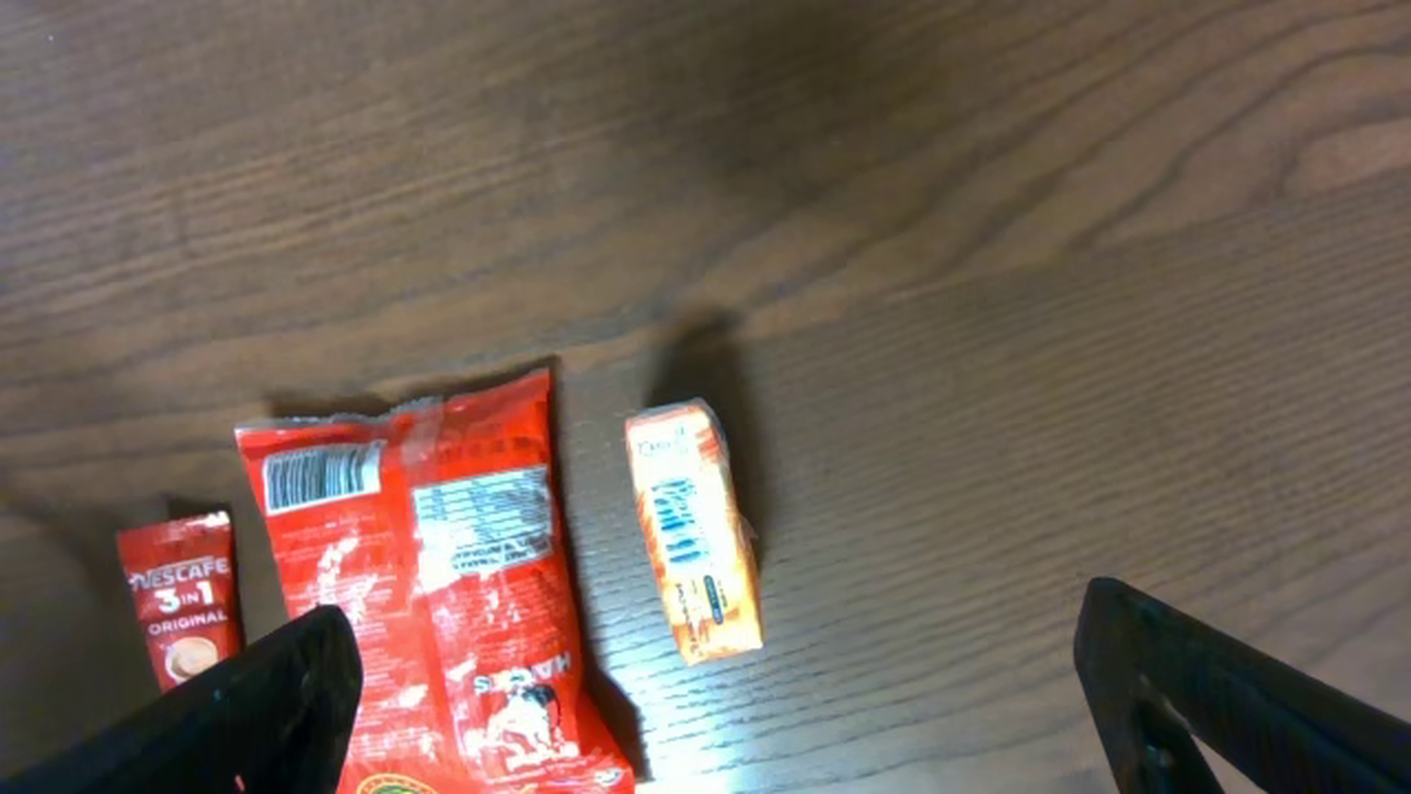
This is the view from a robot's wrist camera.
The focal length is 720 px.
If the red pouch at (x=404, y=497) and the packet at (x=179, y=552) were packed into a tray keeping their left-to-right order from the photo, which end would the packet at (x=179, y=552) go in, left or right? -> Left.
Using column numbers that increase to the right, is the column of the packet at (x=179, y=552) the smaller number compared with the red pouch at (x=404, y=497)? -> Yes.
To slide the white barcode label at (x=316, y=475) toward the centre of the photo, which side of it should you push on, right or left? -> Left.
